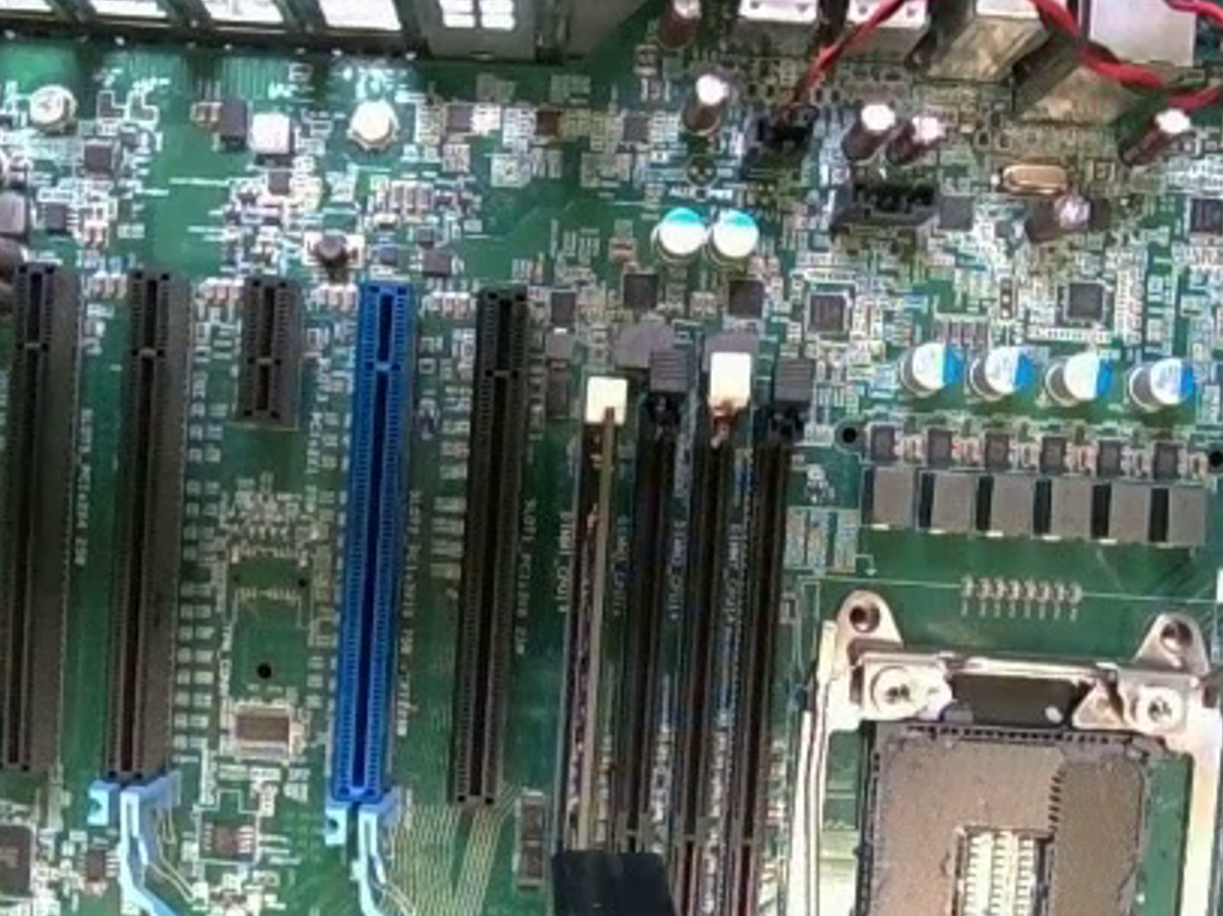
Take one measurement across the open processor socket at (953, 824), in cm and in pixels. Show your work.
Physical size ≈ 7.7 cm
Endpoints: (796, 813), (1216, 843)
Size in the image = √((1216 − 796)² + (843 − 813)²) = 421 px
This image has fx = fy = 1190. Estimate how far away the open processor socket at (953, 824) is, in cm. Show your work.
Depth = focal length × physical size / size in the image = 1190 × 7.7 / 421 = 21.8 cm
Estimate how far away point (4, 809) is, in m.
0.218
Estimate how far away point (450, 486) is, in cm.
21.5
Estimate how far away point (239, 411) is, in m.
0.206
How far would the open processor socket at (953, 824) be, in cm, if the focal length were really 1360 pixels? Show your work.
Depth = focal length × physical size / size in the image = 1360 × 7.7 / 421 = 24.9 cm
